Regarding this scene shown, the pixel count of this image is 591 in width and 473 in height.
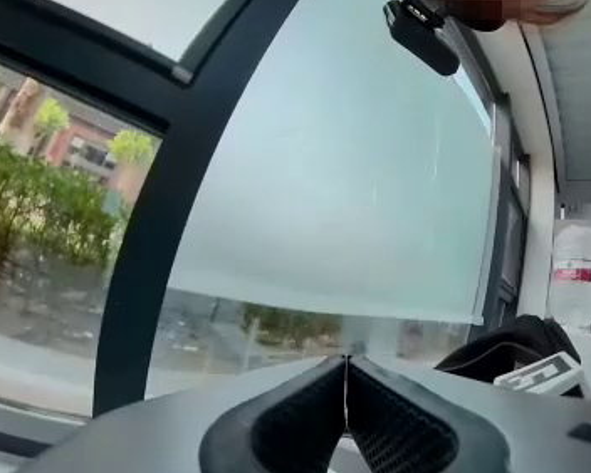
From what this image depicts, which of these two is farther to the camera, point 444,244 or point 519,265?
point 519,265

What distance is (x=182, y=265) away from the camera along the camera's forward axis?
0.463 meters

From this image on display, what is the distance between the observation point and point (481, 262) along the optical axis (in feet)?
4.166

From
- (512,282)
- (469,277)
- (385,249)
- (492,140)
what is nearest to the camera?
(385,249)

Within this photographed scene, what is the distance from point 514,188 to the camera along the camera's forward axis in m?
1.505

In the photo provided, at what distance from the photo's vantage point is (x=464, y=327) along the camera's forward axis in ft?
3.977

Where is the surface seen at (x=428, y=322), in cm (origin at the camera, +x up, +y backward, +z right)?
(-38.4, -96.7, 56.7)

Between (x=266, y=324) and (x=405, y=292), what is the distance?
1.747ft

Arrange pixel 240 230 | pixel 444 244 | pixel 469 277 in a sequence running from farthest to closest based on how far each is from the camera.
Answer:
1. pixel 469 277
2. pixel 444 244
3. pixel 240 230

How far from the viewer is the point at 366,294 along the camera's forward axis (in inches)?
28.72

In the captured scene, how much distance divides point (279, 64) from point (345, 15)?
1.109 feet

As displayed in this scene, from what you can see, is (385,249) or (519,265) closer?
(385,249)

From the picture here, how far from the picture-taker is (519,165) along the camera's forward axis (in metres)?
1.975

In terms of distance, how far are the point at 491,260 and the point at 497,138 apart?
3.122 ft

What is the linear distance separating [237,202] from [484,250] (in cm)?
149.5

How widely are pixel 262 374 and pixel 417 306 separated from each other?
956mm

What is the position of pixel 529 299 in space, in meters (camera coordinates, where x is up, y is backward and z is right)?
(-0.568, -1.575, 1.972)

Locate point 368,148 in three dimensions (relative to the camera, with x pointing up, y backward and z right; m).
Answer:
(0.262, -0.697, 0.209)

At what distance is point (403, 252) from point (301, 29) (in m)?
0.751

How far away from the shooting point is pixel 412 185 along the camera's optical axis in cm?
82.3

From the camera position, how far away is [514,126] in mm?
1683

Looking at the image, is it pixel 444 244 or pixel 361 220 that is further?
pixel 444 244

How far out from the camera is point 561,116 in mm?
1516
